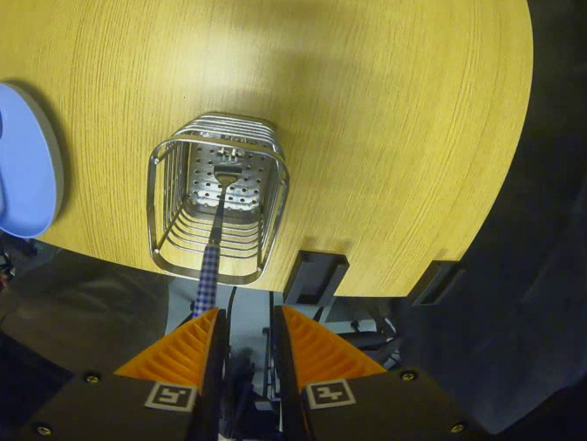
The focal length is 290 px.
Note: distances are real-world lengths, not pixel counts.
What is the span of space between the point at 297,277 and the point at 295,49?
0.799ft

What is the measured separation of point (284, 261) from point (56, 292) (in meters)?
0.400

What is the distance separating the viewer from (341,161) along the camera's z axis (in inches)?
9.60

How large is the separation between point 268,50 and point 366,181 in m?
0.156

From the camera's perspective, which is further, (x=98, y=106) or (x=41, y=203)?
(x=41, y=203)

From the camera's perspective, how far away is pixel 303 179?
250 mm

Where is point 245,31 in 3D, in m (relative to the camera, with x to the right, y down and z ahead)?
(-0.032, -0.171, 0.178)

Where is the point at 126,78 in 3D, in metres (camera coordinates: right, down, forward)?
(-0.141, -0.140, 0.186)

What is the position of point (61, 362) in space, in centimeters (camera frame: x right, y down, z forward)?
(-29.8, 23.7, 24.3)

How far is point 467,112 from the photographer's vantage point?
8.82 inches

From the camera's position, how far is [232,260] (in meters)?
0.295

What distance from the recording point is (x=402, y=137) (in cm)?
23.6

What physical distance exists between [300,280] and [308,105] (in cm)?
19.5

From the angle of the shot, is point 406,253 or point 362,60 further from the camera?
point 406,253

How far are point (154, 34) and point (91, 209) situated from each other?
0.701 ft

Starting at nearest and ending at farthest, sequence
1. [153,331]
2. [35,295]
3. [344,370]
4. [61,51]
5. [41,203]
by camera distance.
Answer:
[344,370], [61,51], [41,203], [35,295], [153,331]

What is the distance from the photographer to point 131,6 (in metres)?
0.148

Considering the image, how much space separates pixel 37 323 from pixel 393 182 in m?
0.516

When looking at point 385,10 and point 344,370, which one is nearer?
point 344,370

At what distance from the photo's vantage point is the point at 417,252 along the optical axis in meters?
0.310

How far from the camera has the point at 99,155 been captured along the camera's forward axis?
0.221 meters

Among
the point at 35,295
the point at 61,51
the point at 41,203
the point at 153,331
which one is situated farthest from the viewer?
the point at 153,331

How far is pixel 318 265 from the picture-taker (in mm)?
287
